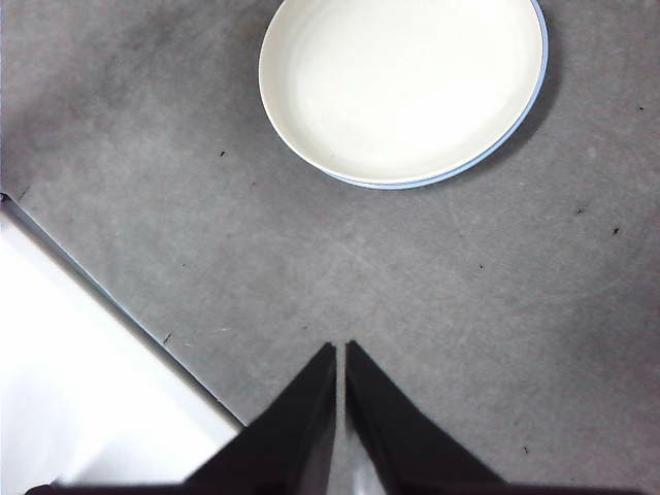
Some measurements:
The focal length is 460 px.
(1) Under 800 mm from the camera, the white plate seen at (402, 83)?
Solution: yes
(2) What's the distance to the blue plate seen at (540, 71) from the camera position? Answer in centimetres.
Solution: Depth: 30.8 cm.
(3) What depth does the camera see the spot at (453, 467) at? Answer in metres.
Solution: The spot at (453, 467) sits about 0.069 m away.
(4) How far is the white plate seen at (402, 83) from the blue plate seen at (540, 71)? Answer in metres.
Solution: 0.098 m or so.
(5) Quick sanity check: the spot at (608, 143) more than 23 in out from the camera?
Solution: no
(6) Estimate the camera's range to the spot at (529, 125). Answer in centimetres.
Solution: Looks like 33.1 cm.
